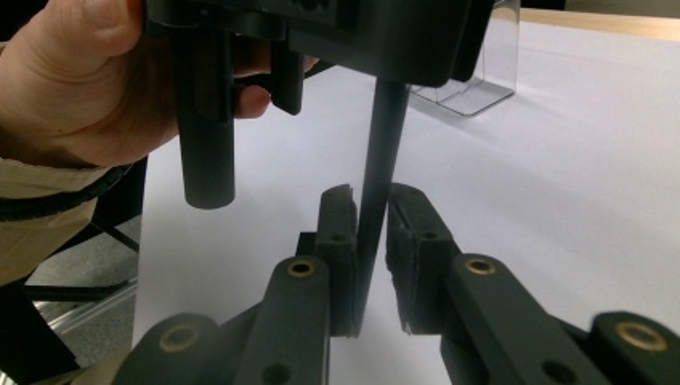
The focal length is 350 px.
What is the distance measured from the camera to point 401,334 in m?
0.177

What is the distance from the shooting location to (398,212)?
3.55 inches

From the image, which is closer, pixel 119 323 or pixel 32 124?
pixel 32 124

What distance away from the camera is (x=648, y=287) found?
161 mm

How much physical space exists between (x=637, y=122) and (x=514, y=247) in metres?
0.145

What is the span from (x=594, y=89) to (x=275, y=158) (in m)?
0.287

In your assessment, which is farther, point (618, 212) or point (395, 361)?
point (618, 212)

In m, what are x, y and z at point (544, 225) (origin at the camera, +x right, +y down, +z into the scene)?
(0.121, 0.019, 0.203)

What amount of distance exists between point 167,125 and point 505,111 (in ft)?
0.866

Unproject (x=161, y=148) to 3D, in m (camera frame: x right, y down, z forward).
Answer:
(-0.229, -0.058, 0.448)

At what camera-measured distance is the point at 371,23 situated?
68mm

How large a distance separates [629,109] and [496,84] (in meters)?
0.097

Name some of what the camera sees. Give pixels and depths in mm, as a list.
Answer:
- dark barrel (379, 143): 80 mm

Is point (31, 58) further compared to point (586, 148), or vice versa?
point (586, 148)

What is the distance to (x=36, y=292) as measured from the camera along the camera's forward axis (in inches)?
42.29

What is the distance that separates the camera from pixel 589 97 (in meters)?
0.281

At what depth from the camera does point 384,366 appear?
6.60 inches

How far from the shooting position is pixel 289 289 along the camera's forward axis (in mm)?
65
